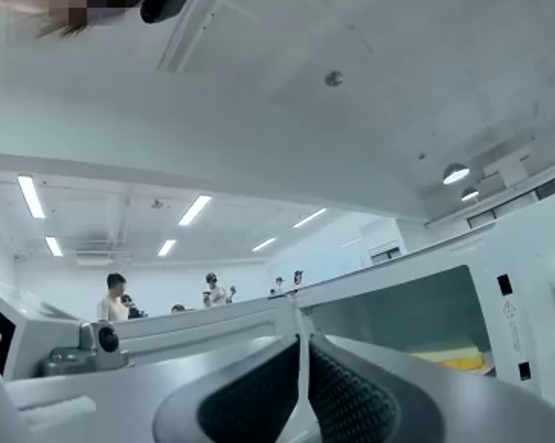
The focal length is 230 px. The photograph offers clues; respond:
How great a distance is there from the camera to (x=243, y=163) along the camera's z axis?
7.673ft

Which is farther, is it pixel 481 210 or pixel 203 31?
pixel 481 210

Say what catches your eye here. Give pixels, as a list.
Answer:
- microwave [538,312]

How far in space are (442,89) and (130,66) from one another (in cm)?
412.7

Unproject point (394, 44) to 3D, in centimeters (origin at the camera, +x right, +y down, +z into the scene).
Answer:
(137.9, -220.1, 220.7)

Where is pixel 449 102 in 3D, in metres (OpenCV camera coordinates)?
(2.790, -2.007, 2.958)

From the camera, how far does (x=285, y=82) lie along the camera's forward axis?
2.679 metres

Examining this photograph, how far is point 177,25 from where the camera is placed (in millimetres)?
1676

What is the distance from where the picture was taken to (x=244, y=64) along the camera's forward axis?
2.377m

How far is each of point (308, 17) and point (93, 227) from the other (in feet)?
16.451

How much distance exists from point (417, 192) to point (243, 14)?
16.908 ft

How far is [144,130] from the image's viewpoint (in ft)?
5.884

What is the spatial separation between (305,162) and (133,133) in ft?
6.549

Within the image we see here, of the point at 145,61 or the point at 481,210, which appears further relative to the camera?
the point at 481,210

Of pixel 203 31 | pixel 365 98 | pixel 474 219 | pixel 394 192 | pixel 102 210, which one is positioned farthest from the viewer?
pixel 474 219

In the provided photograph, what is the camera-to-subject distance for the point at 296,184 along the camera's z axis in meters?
2.740

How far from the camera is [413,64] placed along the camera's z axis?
95.97 inches

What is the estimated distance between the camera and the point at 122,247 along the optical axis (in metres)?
4.999
